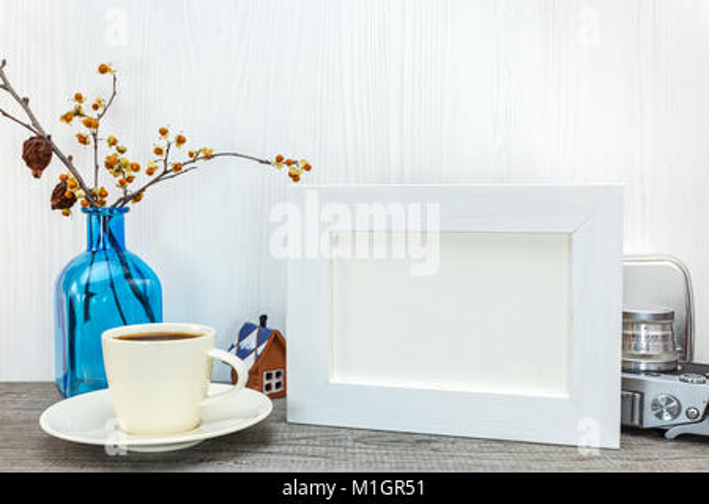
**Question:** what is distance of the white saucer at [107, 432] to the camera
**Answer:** 61.6 centimetres.

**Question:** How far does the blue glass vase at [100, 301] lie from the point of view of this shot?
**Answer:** 72.0 centimetres.

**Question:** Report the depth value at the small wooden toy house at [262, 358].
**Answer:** 71.2 centimetres.

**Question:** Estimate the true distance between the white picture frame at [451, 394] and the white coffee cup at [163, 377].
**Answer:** 18.5 centimetres.

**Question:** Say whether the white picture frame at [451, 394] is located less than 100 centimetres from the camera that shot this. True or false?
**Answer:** True.

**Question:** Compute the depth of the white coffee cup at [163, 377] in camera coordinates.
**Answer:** 60.7 centimetres.

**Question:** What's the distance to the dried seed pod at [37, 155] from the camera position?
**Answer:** 70.8 centimetres.

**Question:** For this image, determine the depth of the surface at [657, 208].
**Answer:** 73.3 centimetres.

